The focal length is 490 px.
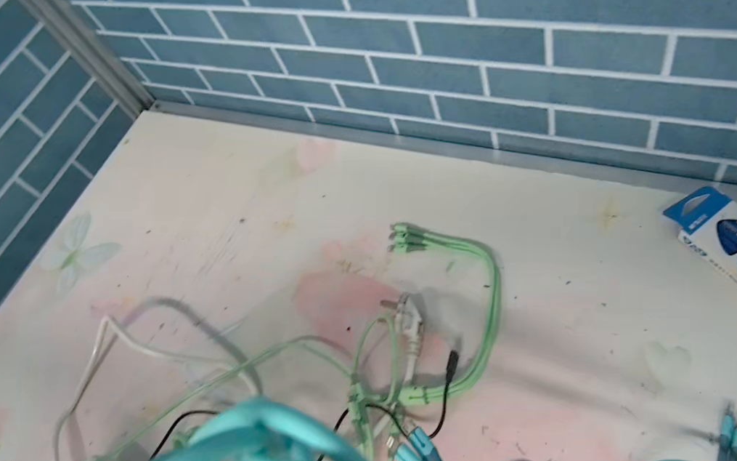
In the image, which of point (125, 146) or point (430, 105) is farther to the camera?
point (125, 146)

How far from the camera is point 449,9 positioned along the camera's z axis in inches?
16.87

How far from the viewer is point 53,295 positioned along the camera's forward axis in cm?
62.6

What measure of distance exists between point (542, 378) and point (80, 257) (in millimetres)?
565

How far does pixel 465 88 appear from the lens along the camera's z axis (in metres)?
0.49

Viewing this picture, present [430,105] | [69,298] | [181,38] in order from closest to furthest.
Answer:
[430,105] < [69,298] < [181,38]

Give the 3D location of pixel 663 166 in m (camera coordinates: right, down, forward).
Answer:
(0.283, -0.057, 0.446)

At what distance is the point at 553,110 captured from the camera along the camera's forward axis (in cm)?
45.9

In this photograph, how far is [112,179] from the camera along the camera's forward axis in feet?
2.33

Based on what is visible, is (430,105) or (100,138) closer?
(430,105)

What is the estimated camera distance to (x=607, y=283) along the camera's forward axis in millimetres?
395

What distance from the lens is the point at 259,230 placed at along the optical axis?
1.859 ft

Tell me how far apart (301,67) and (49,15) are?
35.2 centimetres

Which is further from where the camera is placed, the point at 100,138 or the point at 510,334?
the point at 100,138

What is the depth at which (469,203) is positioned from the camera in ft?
1.60

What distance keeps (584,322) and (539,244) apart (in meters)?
0.08

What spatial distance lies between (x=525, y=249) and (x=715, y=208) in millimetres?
158

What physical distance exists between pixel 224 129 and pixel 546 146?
41.5 cm

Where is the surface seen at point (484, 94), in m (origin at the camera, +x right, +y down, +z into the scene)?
(0.118, -0.123, 0.487)

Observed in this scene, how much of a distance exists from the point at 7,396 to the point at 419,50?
55.2 centimetres

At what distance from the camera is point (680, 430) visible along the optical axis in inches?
12.62

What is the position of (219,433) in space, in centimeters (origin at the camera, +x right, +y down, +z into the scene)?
(-2.2, 2.9, 7.5)

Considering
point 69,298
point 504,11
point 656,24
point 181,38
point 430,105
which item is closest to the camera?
point 656,24
